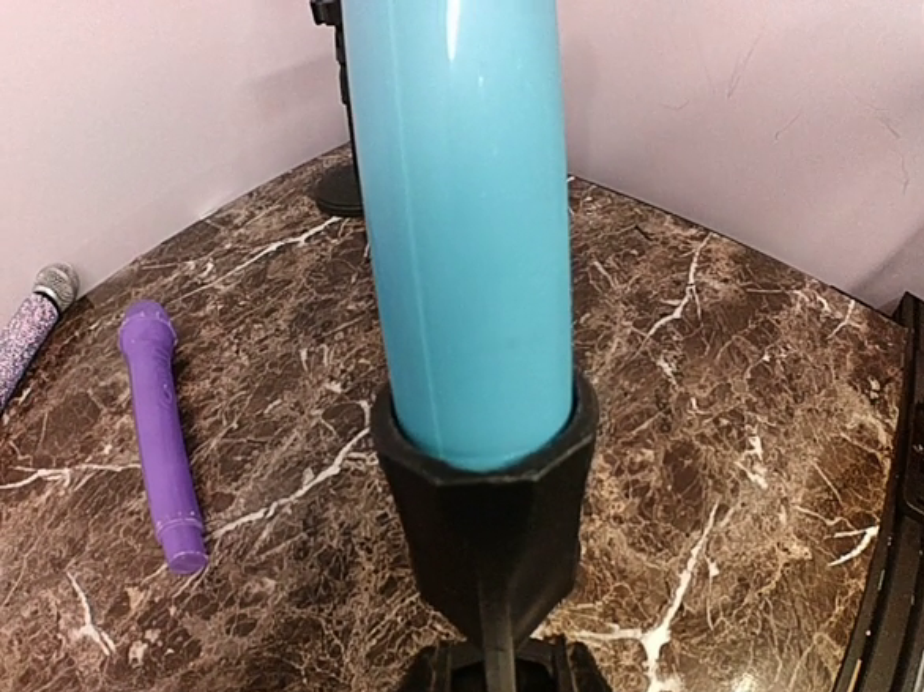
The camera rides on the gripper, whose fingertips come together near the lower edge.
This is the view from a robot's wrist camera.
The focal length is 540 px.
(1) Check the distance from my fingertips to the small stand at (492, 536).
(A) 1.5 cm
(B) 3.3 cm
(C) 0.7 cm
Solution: B
